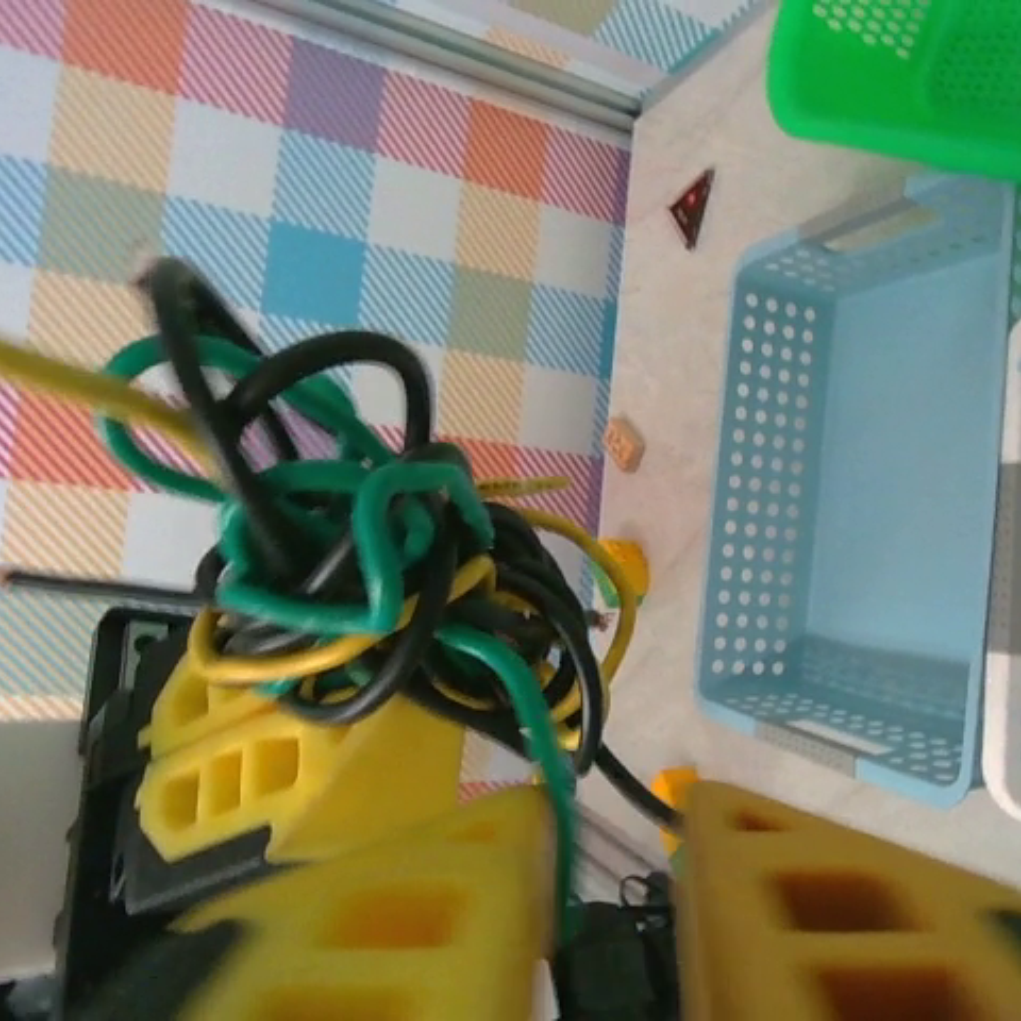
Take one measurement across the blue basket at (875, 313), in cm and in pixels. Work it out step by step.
True span ≈ 29.3 cm
Edge pixels: (802, 750), (945, 177)
Apparent span = √((945 - 802)² + (750 - 177)²) = 591 px
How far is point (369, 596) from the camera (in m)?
0.09
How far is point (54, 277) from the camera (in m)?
0.69
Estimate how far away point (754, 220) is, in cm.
66.7
